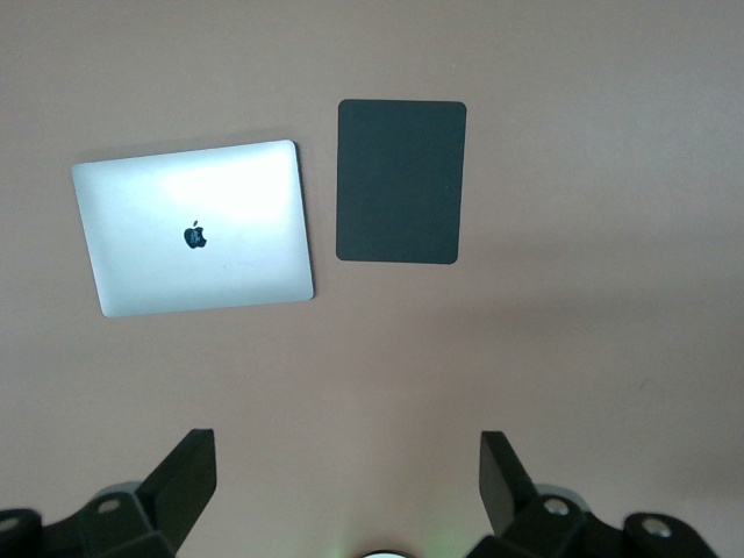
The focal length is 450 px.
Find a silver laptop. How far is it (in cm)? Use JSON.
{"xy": [192, 229], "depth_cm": 60.4}
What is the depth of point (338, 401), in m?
0.652
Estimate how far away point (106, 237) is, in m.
0.612
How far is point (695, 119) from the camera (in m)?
0.563
